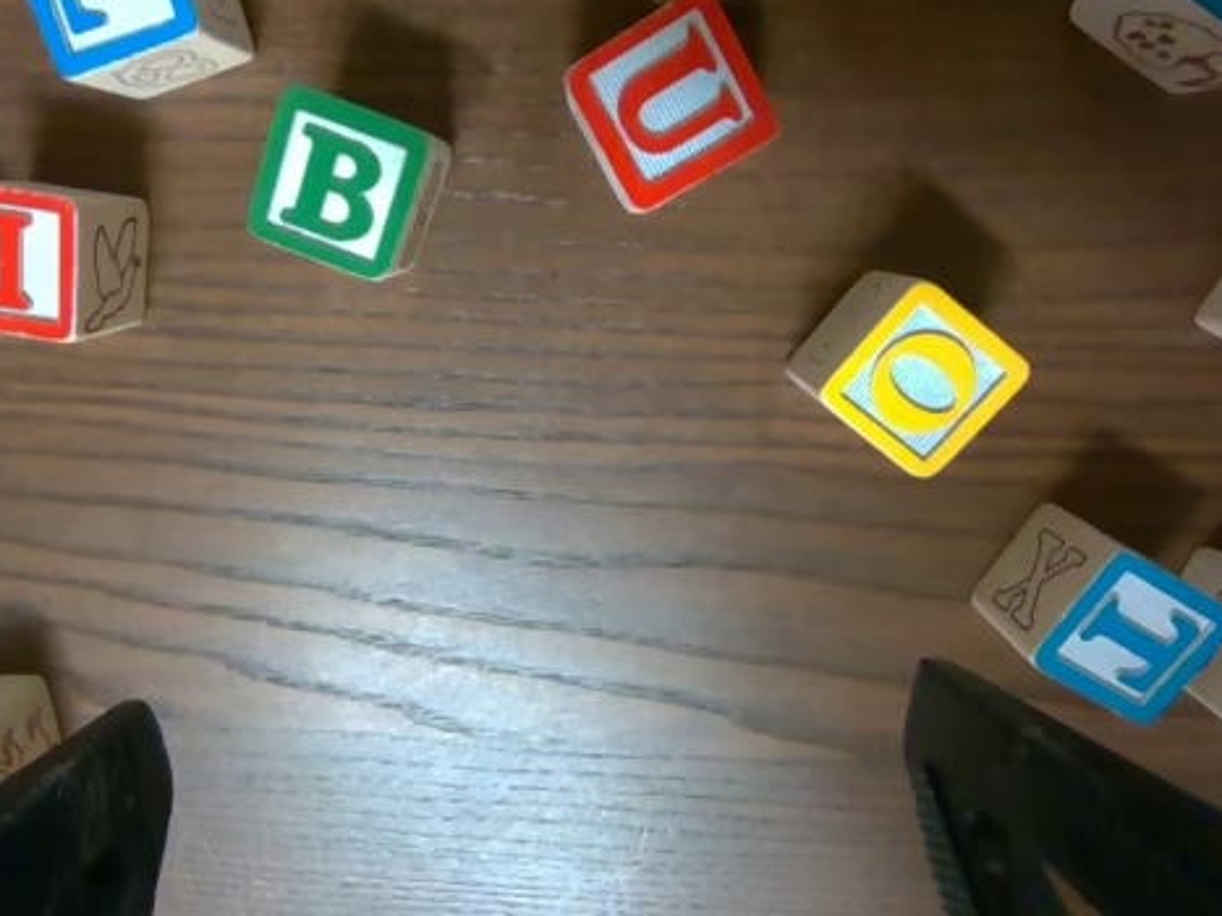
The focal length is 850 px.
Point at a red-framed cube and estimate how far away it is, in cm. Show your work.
Pixel: (43, 244)
Edge pixels: (38, 338), (45, 186)
Span in pixels = sqrt((45 - 38)^2 + (338 - 186)^2) = 152 px
Physical span ≈ 3.1 cm
Distance = focal length * physical span / span in pixels = 850 * 3.1 / 152 = 17.3 cm
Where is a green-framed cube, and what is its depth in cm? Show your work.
Pixel: (346, 194)
Edge pixels: (319, 260), (374, 113)
Span in pixels = sqrt((374 - 319)^2 + (260 - 113)^2) = 157 px
Physical span ≈ 3.0 cm
Distance = focal length * physical span / span in pixels = 850 * 3.0 / 157 = 16.2 cm
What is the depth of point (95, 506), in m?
0.218
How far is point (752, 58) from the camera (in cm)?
17.9
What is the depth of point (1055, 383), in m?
0.191
